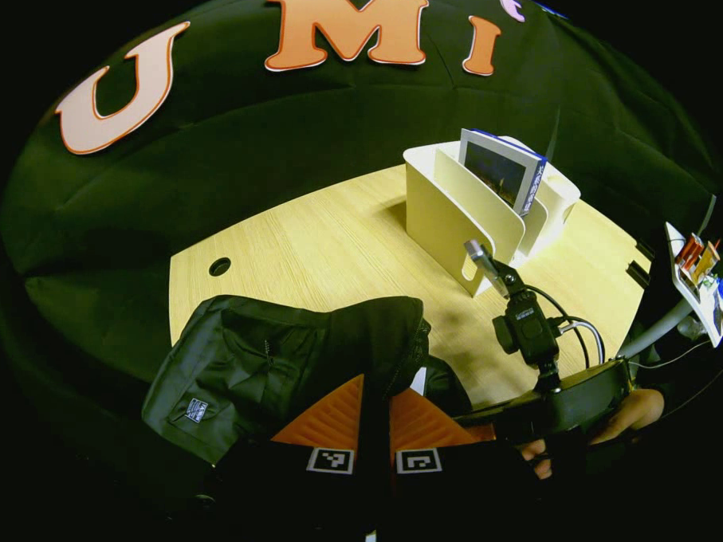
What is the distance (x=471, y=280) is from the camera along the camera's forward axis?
40.8 cm

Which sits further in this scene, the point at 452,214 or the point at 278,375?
the point at 452,214

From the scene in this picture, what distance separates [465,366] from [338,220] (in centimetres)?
43.4

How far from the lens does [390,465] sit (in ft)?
0.20

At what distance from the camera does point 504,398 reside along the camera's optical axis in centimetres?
29.5

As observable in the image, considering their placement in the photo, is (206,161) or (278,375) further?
(206,161)

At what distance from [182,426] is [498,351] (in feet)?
1.61

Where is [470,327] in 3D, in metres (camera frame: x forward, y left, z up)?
(0.383, -0.180, -0.104)

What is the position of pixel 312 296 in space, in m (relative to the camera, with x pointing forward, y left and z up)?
(0.445, 0.088, -0.050)

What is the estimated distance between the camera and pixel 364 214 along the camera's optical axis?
0.58m

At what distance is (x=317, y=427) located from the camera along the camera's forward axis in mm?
85

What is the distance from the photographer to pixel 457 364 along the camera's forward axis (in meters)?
0.34

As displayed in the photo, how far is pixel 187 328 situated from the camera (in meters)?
0.31

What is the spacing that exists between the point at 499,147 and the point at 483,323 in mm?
333

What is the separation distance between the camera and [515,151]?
0.30m

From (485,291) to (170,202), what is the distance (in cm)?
68.7

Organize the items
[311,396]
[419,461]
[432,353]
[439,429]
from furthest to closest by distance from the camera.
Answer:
[432,353] → [311,396] → [439,429] → [419,461]

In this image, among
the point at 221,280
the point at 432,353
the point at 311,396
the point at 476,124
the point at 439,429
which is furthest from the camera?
the point at 476,124

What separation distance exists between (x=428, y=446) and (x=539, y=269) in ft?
1.72

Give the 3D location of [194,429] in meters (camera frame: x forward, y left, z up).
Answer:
(0.220, 0.224, -0.235)

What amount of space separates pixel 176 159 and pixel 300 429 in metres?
0.56

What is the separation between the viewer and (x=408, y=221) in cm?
51.3

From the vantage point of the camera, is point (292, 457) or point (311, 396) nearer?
point (292, 457)
